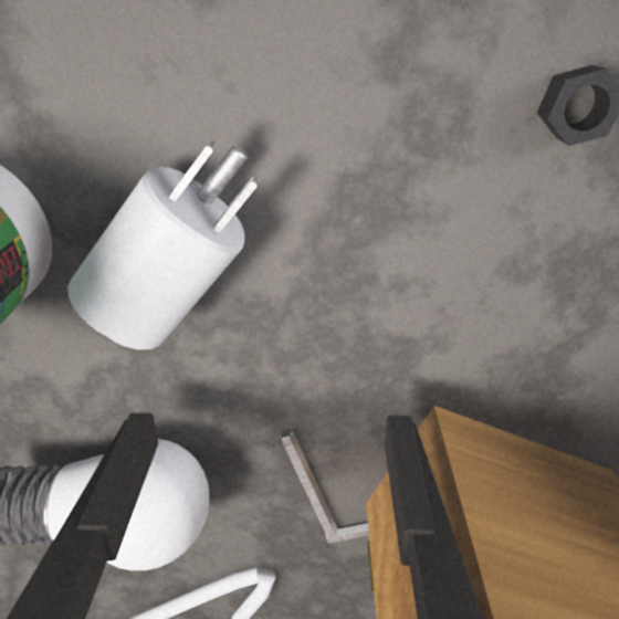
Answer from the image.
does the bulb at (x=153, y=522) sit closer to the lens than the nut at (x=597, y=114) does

Nope

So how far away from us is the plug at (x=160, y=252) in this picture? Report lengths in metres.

0.130 metres

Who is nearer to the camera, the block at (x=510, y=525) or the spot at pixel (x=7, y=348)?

The block at (x=510, y=525)

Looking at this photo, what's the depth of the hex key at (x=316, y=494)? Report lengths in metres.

0.206 metres

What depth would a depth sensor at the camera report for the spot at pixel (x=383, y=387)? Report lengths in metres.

0.186 metres

